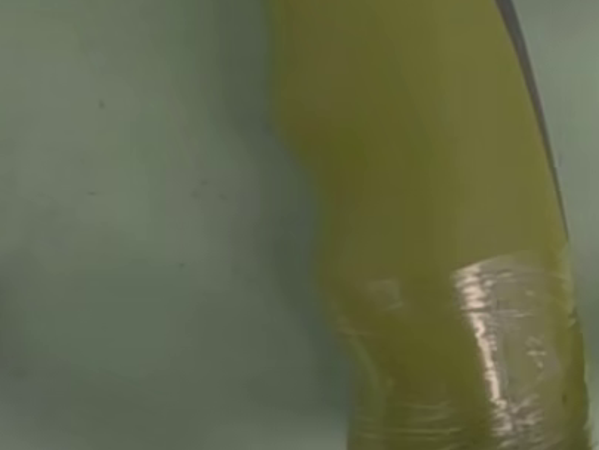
est. distance the spot at (153, 425) to the yellowish handle at (438, 236) = 5.4 centimetres
the yellowish handle at (438, 236) distance from viewpoint = 10.3 centimetres
the spot at (400, 92) range from camera = 10.3 centimetres
